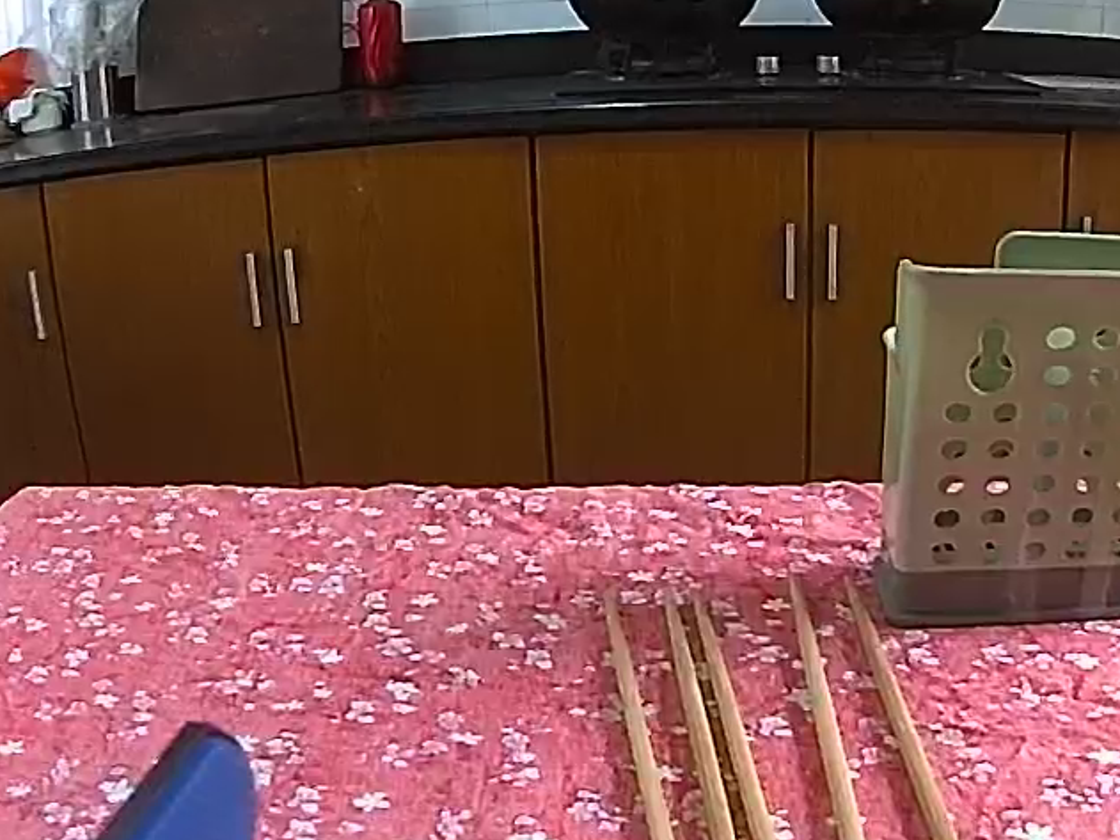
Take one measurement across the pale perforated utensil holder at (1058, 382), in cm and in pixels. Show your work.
Real span ≈ 15.7 cm
Edge pixels: (1056, 617), (1070, 232)
Span in pixels = √((1070 − 1056)² + (617 − 232)²) = 385 px
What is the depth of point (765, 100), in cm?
145.8
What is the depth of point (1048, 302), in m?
0.37
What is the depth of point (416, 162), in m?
1.43
